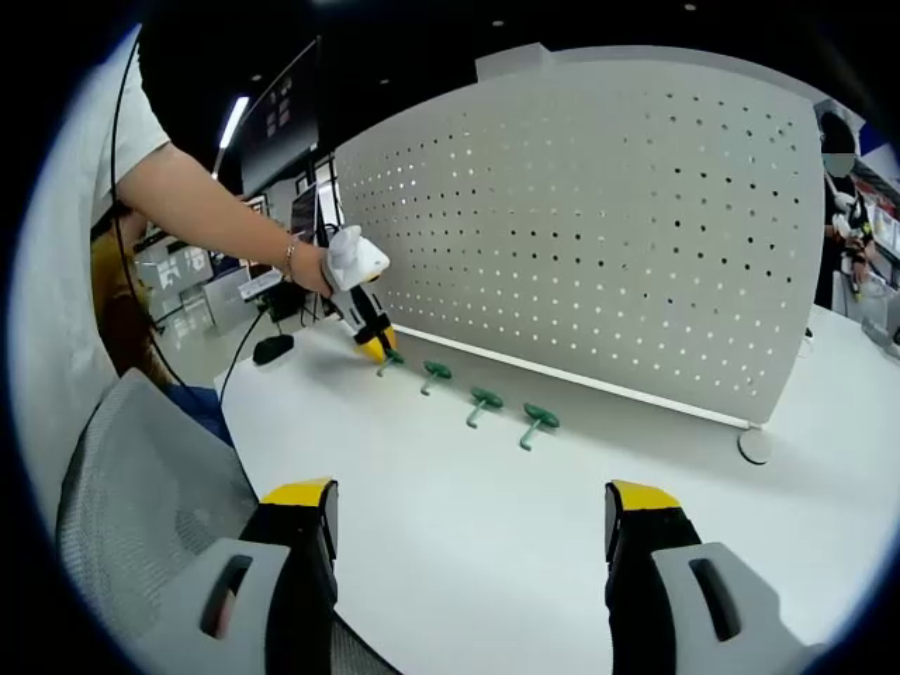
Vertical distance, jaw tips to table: 4.5 inches.
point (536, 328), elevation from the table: 2.5 inches.
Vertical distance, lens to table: 8.8 inches.
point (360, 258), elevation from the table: 6.7 inches.
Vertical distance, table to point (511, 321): 2.5 inches.
